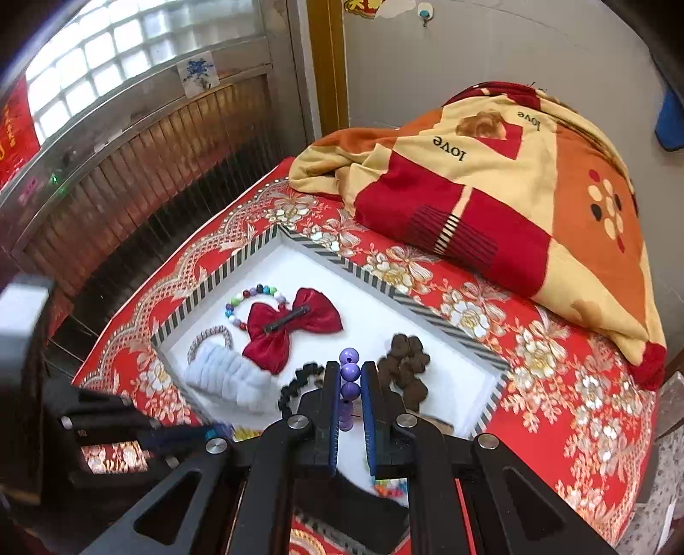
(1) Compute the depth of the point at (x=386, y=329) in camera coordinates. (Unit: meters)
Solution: approx. 0.282 m
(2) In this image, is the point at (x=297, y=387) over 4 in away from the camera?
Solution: yes
